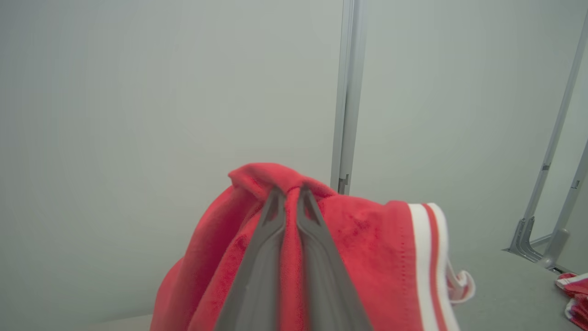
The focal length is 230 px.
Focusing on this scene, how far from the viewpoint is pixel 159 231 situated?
0.548m

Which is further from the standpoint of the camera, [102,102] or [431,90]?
[431,90]

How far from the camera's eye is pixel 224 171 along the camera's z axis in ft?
1.839

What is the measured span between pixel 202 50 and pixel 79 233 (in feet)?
1.620

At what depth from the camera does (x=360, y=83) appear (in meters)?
0.618

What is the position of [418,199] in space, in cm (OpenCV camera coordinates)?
(43.9, 13.2, 78.9)

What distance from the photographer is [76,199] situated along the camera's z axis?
18.71 inches

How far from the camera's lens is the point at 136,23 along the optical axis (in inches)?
16.98

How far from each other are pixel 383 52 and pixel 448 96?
0.920 ft

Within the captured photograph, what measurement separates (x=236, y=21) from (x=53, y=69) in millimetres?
365

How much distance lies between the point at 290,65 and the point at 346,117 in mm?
210

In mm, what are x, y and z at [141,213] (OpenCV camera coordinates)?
(-355, 122, 525)

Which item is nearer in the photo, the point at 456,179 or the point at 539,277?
the point at 539,277

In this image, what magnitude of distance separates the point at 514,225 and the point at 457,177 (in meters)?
0.528

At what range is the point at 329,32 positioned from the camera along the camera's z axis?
1.818 ft

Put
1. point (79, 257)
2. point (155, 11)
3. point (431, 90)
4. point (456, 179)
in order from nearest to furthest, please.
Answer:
point (155, 11), point (79, 257), point (431, 90), point (456, 179)

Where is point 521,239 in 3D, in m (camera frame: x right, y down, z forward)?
(1.095, 0.371, 1.037)

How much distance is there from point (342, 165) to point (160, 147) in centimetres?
47.3

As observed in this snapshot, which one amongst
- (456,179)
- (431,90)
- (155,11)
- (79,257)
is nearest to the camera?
(155,11)

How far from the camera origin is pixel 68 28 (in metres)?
0.399

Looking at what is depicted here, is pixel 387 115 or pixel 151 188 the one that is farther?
pixel 387 115

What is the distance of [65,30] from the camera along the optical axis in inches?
15.65

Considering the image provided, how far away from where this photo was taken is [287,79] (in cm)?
55.2
